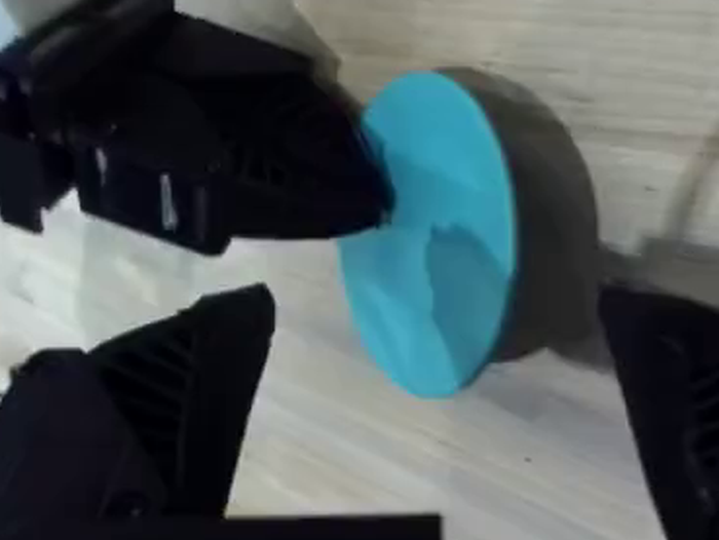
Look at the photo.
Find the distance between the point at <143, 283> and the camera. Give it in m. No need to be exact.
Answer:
0.45 metres
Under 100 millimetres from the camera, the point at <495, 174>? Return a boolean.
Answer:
false
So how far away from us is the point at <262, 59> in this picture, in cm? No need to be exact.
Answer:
28 centimetres
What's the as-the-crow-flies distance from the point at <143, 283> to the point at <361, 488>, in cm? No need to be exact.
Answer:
19 centimetres
